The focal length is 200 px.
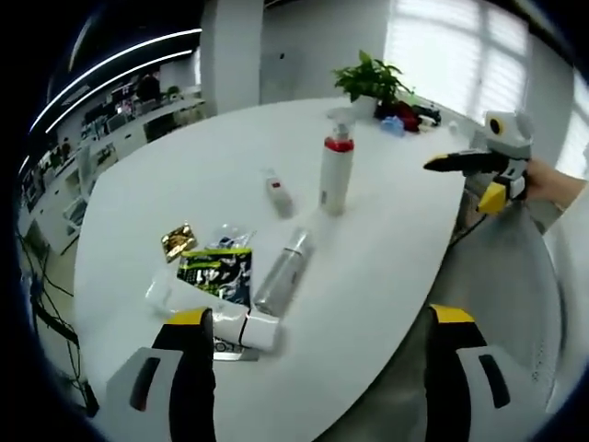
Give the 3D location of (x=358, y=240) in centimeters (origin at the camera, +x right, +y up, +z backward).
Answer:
(7.1, -2.2, -30.5)

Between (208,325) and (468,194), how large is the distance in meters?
1.60

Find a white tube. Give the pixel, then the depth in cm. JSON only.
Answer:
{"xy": [247, 328], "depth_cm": 17.1}

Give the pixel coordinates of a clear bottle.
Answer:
(282, 273)

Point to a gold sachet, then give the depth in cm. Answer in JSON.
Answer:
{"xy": [179, 241], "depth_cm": 27.3}

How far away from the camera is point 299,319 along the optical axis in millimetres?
213

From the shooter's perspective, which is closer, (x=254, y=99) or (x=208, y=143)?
(x=208, y=143)

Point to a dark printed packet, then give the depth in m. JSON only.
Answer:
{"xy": [219, 270], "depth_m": 0.244}

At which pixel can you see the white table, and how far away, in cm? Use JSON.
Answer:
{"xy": [386, 267], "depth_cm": 27.0}

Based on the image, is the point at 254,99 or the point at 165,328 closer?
the point at 165,328

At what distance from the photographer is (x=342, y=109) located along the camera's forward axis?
1.02 metres

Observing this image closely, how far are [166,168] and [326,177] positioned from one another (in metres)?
0.51

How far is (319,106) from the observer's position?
104.0 cm

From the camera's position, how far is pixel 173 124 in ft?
7.10

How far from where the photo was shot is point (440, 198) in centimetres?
41.5

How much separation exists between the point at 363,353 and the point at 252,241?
8.68 inches

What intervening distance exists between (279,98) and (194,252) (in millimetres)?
3310

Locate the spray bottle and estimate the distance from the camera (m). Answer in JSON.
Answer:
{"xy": [337, 171], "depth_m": 0.279}

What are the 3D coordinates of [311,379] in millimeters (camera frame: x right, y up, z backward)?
(-2, -164, -162)

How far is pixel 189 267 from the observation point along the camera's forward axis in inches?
9.39

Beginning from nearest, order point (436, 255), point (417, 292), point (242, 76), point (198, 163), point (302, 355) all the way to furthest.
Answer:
point (302, 355)
point (417, 292)
point (436, 255)
point (198, 163)
point (242, 76)

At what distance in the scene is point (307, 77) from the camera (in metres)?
2.23

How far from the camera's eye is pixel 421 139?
77.7 cm
